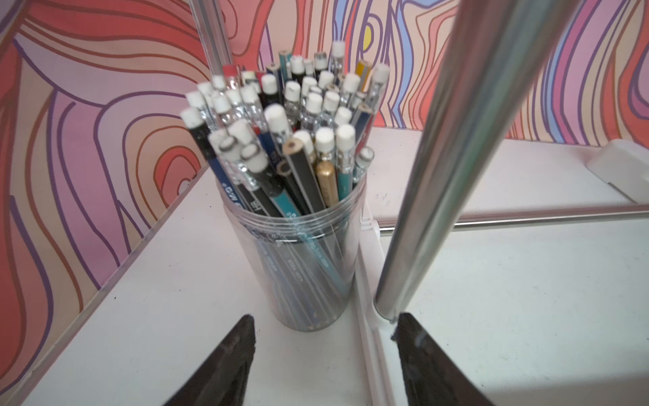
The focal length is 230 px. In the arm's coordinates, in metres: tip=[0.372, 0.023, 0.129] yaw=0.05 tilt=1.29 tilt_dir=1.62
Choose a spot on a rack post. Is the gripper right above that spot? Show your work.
Rack post: pixel (439, 175)
Spot straight below the gripper: (323, 388)
Error right in the picture ≈ 0.036 m
Error up in the picture ≈ 0.025 m
Picture right, in the arm's axes = (cos(yaw), sin(yaw)) = (cos(0.05), sin(0.05)) = (0.999, 0.050)
Picture up, in the arm's axes = (-sin(yaw), cos(yaw)) = (-0.050, 0.999)
Move = error right · picture right + error up · picture up = 0.036 · (0.999, 0.050) + 0.025 · (-0.050, 0.999) = (0.035, 0.027) m
Goal = tip + move = (0.372, 0.023) + (0.035, 0.027) = (0.407, 0.050) m
Length of the move = √(0.035² + 0.027²) = 0.044 m
Lined up (within 0.02 m)? 0.044 ≥ 0.02, so no
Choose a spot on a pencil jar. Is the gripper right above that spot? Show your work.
Pencil jar: pixel (298, 264)
Spot straight below the gripper: (323, 388)
Error right in the picture ≈ -0.016 m
Error up in the picture ≈ 0.036 m
Picture right, in the arm's axes = (cos(yaw), sin(yaw)) = (cos(0.05), sin(0.05)) = (0.999, 0.050)
Picture up, in the arm's axes = (-sin(yaw), cos(yaw)) = (-0.050, 0.999)
Move = error right · picture right + error up · picture up = -0.016 · (0.999, 0.050) + 0.036 · (-0.050, 0.999) = (-0.018, 0.035) m
Goal = tip + move = (0.372, 0.023) + (-0.018, 0.035) = (0.354, 0.058) m
Length of the move = √((-0.018)² + 0.035²) = 0.039 m
Lined up (within 0.02 m)? 0.039 ≥ 0.02, so no
